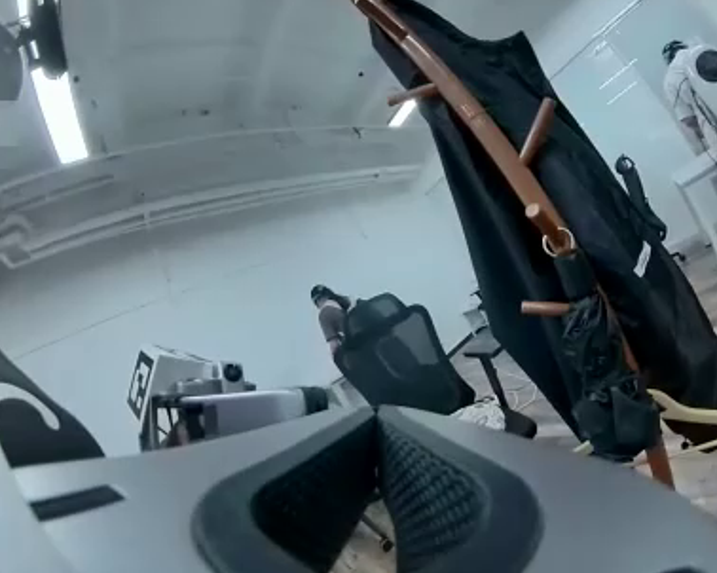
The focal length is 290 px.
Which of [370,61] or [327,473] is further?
[370,61]

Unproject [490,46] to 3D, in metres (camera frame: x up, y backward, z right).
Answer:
(0.390, -0.348, 0.206)

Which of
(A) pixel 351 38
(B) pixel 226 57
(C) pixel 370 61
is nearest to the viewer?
(B) pixel 226 57

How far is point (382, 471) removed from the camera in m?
0.098

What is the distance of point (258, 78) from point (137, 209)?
182.1cm

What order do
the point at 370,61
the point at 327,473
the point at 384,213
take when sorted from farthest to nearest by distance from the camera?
the point at 384,213, the point at 370,61, the point at 327,473

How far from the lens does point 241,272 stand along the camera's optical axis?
9.683 ft

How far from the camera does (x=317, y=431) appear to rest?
3.62 inches

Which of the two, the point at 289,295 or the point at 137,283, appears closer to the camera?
the point at 137,283

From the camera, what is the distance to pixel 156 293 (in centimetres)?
247.9

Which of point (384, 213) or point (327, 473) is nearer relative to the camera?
point (327, 473)

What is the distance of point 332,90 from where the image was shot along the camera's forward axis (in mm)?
3162

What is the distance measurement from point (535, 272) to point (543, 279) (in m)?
0.017

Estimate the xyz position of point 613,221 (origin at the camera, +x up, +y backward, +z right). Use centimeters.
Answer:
(8.4, -28.6, 33.2)

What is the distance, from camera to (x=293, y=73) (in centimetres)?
271.2

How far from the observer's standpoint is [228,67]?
2301mm

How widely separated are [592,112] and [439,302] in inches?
123.87

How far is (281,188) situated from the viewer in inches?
124.75

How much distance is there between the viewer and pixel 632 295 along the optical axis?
0.901ft

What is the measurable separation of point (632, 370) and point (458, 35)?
0.594 m

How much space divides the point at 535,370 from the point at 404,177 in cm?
446.1

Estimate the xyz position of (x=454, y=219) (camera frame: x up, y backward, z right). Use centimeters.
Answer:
(110.6, -444.3, 156.2)

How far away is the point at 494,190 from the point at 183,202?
298.9cm
